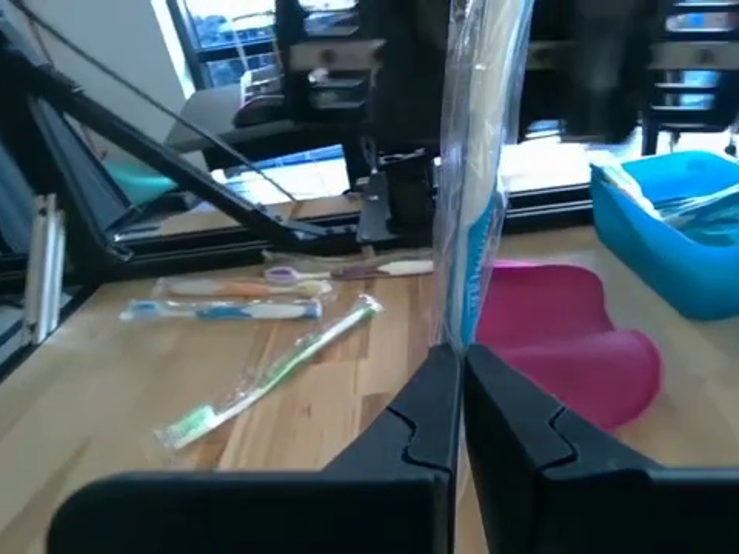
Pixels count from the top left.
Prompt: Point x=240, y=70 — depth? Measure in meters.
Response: 3.35

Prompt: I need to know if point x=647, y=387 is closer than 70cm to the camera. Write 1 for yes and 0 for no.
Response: 1

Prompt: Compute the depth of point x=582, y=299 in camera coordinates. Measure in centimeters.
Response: 36

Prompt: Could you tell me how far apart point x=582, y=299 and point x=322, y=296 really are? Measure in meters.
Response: 0.23

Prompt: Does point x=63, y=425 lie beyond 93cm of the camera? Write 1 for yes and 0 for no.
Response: 0

